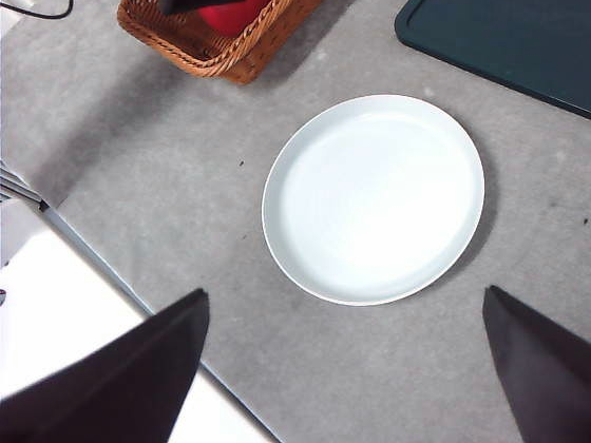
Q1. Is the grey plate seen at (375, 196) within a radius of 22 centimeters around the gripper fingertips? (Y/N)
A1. N.

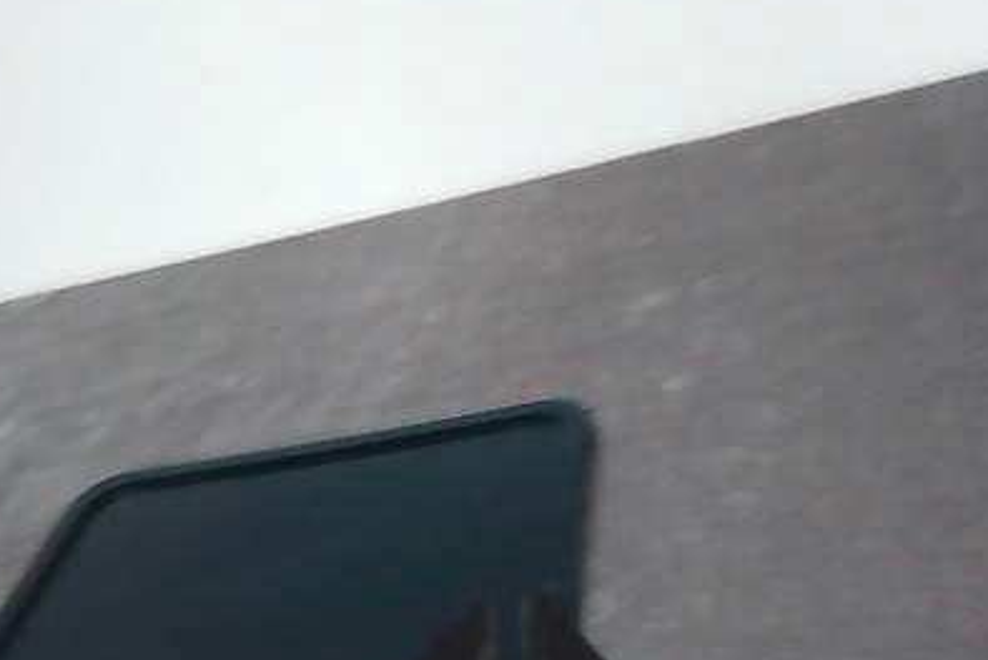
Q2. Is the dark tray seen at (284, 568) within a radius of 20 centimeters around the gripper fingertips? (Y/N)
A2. N.

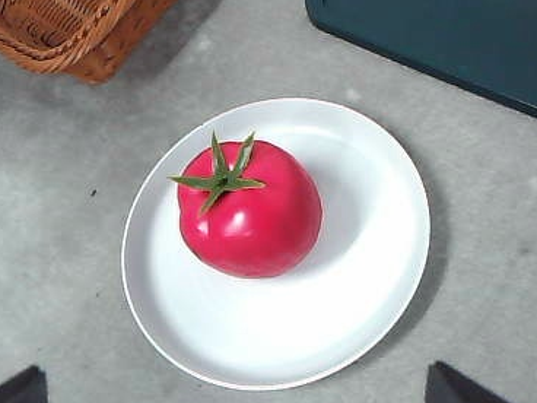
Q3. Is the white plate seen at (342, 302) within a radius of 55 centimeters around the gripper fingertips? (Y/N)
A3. Y.

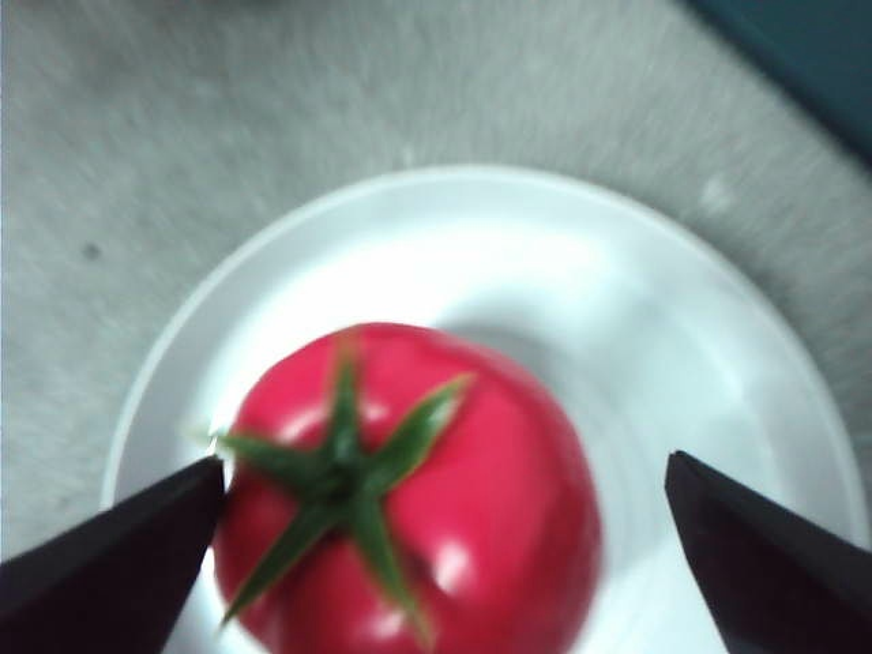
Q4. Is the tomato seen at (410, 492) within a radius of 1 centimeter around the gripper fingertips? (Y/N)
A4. N.

